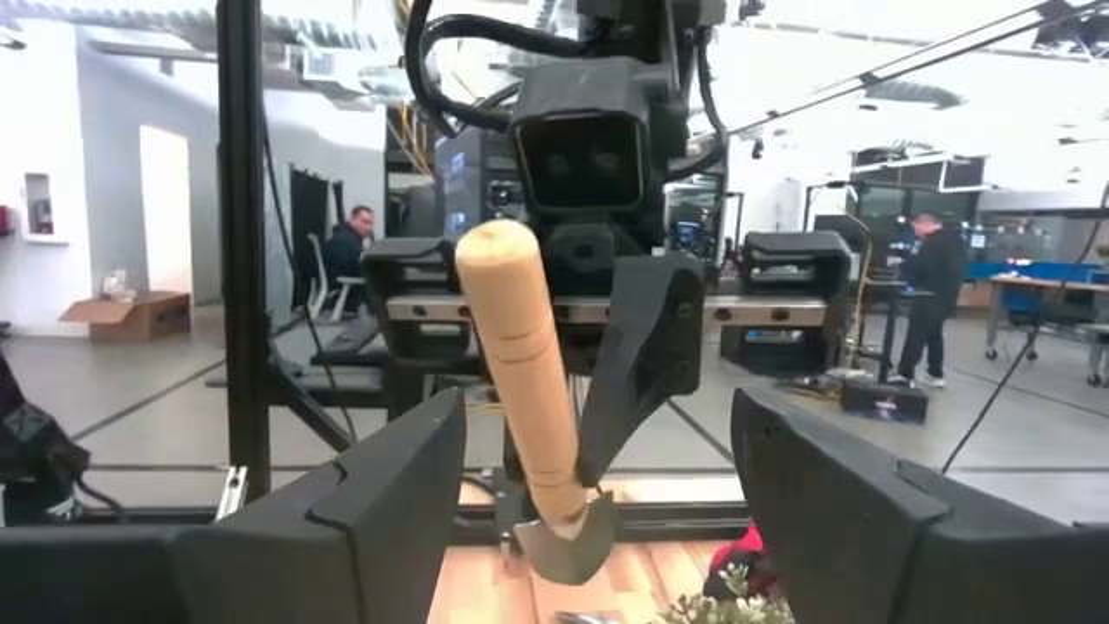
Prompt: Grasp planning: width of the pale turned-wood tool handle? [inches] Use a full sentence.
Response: A grasp on the pale turned-wood tool handle requires a jaw opening of about 0.6 inches.

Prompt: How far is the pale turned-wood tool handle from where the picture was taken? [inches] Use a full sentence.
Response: The distance from the camera to the pale turned-wood tool handle is 4.2 inches.

